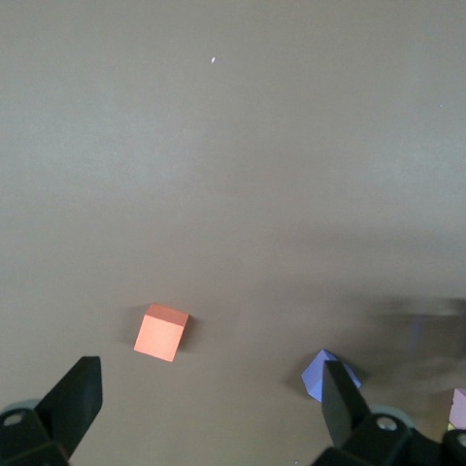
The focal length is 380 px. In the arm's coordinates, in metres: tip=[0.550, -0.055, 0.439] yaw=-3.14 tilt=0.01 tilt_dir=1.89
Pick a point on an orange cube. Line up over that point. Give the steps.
Orange cube: at (165, 322)
Spot straight below the gripper: (229, 248)
Gap right in the image ≈ -0.096 m
Gap up in the image ≈ -0.103 m
Image right, in the arm's axes = (cos(yaw), sin(yaw)) = (cos(-3.14), sin(-3.14)) = (-1.000, -0.002)
Image up, in the arm's axes = (-sin(yaw), cos(yaw)) = (0.002, -1.000)
Move = gap right × image right + gap up × image up = -0.096 × (-1.000, -0.002) + (-0.103) × (0.002, -1.000) = (0.096, 0.103) m
Goal = tip + move = (0.550, -0.055) + (0.096, 0.103) = (0.646, 0.048) m
Length of the move = √(0.096² + 0.103²) = 0.141 m
Lined up already (within 0.02 m)? 0.141 ≥ 0.02, so no
